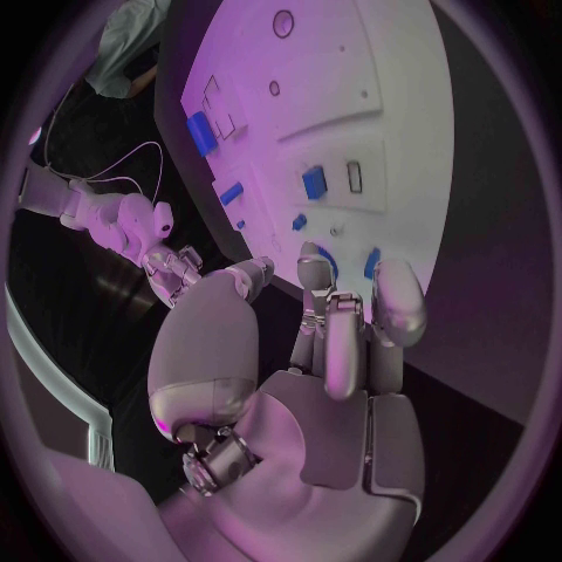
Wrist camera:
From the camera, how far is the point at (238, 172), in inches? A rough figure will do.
It's about 9 in away.
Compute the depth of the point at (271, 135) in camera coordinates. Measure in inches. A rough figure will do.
About 6 in from the camera.
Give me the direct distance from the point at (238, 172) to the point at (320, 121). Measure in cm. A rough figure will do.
Roughly 16 cm.
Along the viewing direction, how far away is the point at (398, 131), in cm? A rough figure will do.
About 8 cm.
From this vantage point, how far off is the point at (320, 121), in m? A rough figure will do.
The camera is 0.10 m from the point at (320, 121).
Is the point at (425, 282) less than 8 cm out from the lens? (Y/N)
N
